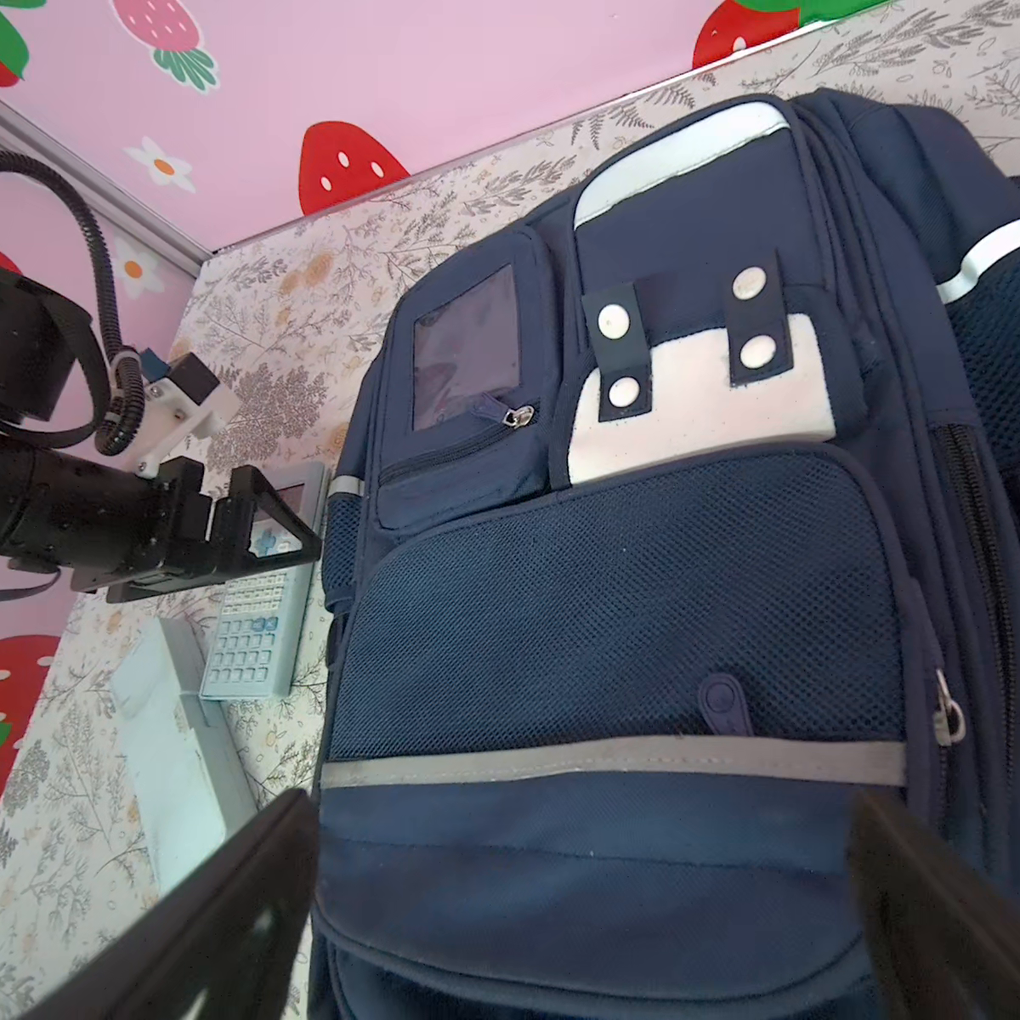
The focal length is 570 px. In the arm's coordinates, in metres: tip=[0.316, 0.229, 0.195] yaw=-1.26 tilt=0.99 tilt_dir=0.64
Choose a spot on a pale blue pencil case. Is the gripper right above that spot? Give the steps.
Pale blue pencil case: pixel (173, 733)
Spot straight below the gripper: (711, 806)
Error right in the image ≈ -0.390 m
Error up in the image ≈ 0.038 m
Image right, in the arm's axes = (cos(yaw), sin(yaw)) = (cos(-1.26), sin(-1.26)) = (0.306, -0.952)
Image up, in the arm's axes = (-sin(yaw), cos(yaw)) = (0.952, 0.306)
Move = error right · image right + error up · image up = -0.390 · (0.306, -0.952) + 0.038 · (0.952, 0.306) = (-0.083, 0.383) m
Goal = tip + move = (0.316, 0.229) + (-0.083, 0.383) = (0.233, 0.612) m
Length of the move = √((-0.083)² + 0.383²) = 0.392 m
Lined up (within 0.02 m)? 0.392 ≥ 0.02, so no
